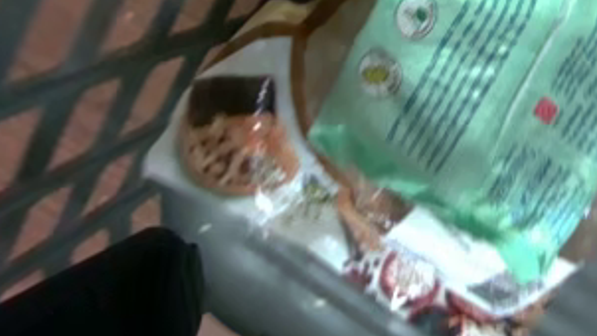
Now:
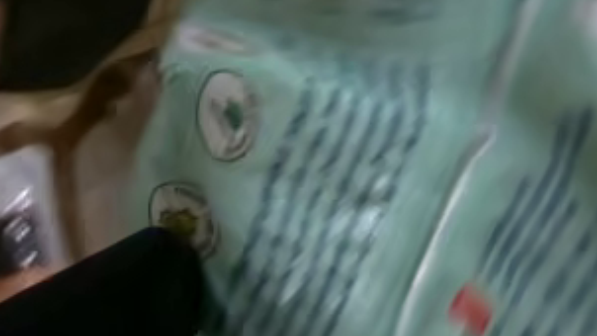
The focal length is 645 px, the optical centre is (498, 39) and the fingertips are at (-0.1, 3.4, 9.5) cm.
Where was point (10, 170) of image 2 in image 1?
[265, 50]
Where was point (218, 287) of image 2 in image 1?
[395, 112]
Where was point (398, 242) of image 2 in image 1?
[507, 79]
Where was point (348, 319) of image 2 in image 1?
[473, 125]
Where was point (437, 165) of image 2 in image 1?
[535, 36]
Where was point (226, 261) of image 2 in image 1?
[403, 96]
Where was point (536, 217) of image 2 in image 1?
[586, 54]
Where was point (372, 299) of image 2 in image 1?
[488, 113]
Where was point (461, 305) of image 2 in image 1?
[540, 108]
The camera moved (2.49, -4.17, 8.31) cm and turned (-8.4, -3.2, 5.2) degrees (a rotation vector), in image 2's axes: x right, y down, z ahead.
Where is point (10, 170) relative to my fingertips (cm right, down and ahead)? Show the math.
In image 1: (265, 50)
Lens distortion: small
Without the rotation = (265, 50) rotated by (8.4, 3.2, -5.2) degrees = (301, -25)
Disparity in x = 301 − 10 = 291 px
Pixels from centre = 301 − 498 = -197 px
Depth = (focal length × move right − pixels from centre × move ahead) ÷ disparity = (645 × 2.49 − (-197) × 8.31) ÷ 291 = (1606.05 − (-1637.07)) ÷ 291 = 3243.12 ÷ 291 = 11.1 cm
Right of the camera = (x − centre x) × depth ÷ focal length = (10 − 498) × 11.1 ÷ 645 = -8.4 cm
Down from the camera = (y − centre y) × depth ÷ focal length = (170 − 39) × 11.1 ÷ 645 = 2.3 cm
Offset = (right, down, depth) − fingertips = (-8.4, 2.3, 11.1) − (-0.1, 3.4, 9.5) = (-8.3, -1.1, 1.6) cm
Between the fingers? no
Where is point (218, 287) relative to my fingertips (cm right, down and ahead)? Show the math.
In image 1: (395, 112)
Lens distortion: small
Without the rotation = (395, 112) rotated by (8.4, 3.2, -5.2) degrees = (435, 24)
Disparity in y = 24 − 287 = -263 px
Pixels from centre = 24 − 39 = -15 px
Depth = (focal length × move down − pixels from centre × move ahead) ÷ disparity = (645 × (-4.17) − (-15) × 8.31) ÷ (-263) = (-2689.65 − (-124.65)) ÷ (-263) = -2565 ÷ (-263) = 9.8 cm
Right of the camera = (x − centre x) × depth ÷ focal length = (218 − 498) × 9.8 ÷ 645 = -4.3 cm
Down from the camera = (y − centre y) × depth ÷ focal length = (287 − 39) × 9.8 ÷ 645 = 3.8 cm
Offset = (right, down, depth) − fingertips = (-4.3, 3.8, 9.8) − (-0.1, 3.4, 9.5) = (-4.2, 0.4, 0.3) cm
Between the fingers? maybe
